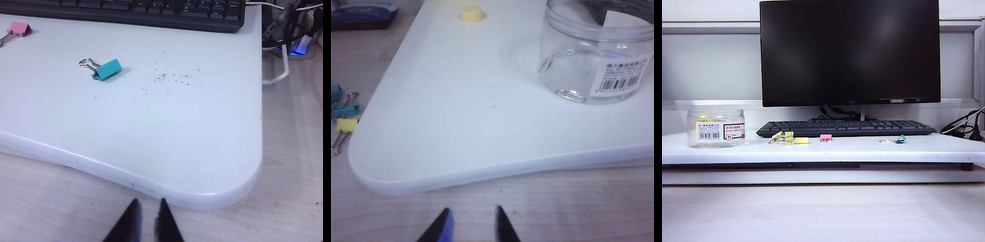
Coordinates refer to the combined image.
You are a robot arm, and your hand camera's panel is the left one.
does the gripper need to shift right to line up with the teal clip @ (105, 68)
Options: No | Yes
No
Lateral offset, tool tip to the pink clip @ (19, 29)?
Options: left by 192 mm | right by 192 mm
left by 192 mm
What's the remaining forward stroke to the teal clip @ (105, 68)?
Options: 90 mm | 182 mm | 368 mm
182 mm
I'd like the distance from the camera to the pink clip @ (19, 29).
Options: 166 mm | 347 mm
347 mm
